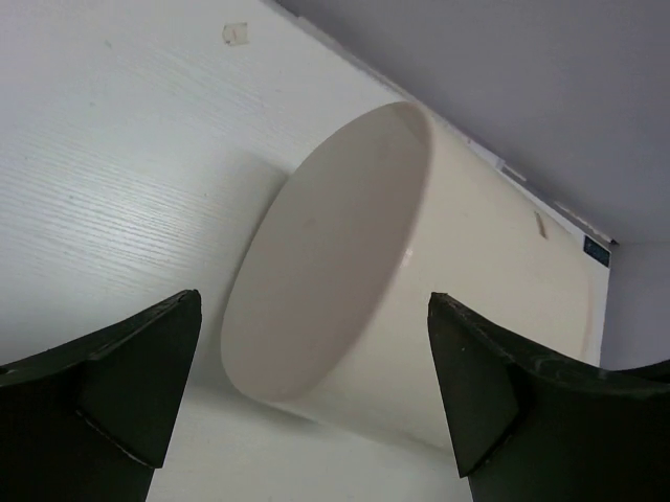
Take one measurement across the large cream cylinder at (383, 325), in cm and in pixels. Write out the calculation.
True size ≈ 19.4 cm
Endpoints: (305, 415), (508, 183)
Size in the image = √((508 − 305)² + (415 − 183)²) = 308 px
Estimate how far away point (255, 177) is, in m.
0.426
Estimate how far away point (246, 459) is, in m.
0.407
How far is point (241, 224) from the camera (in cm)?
41.5
